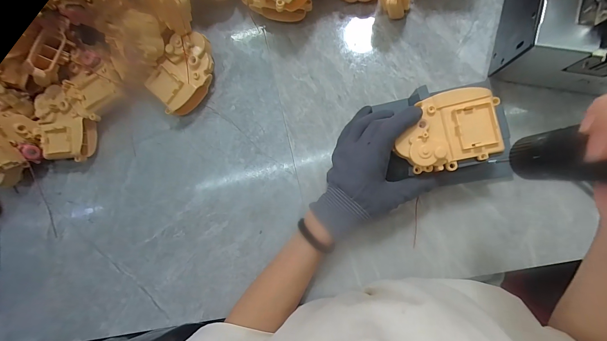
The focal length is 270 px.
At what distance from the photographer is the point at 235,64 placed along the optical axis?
372 millimetres

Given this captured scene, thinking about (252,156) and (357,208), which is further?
(252,156)

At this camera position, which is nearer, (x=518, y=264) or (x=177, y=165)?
(x=518, y=264)

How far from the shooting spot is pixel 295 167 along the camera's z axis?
1.153 ft

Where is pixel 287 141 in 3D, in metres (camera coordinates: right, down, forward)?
(-0.021, -0.038, 0.355)

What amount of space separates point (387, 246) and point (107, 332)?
0.402m

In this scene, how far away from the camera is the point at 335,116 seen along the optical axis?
34.5 cm

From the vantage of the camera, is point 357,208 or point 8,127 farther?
point 8,127

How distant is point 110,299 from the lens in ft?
1.295

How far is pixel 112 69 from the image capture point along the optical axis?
374 millimetres

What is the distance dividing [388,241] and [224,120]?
263 mm

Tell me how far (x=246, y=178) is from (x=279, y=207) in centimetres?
5.9

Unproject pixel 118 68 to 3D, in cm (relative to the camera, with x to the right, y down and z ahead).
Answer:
(-25.4, -14.0, 37.4)

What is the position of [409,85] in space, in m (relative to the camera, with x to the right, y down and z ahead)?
(0.130, -0.104, 0.332)

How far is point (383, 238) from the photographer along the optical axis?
0.330 m

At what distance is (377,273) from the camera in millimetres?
327

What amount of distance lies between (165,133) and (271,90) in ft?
0.542

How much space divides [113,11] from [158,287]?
1.188ft

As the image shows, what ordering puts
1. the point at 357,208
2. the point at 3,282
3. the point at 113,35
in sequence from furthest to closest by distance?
the point at 3,282 > the point at 113,35 > the point at 357,208

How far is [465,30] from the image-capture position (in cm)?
32.5

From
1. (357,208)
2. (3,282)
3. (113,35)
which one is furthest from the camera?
(3,282)

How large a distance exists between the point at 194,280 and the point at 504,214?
390 mm

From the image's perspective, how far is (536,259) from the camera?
0.302m
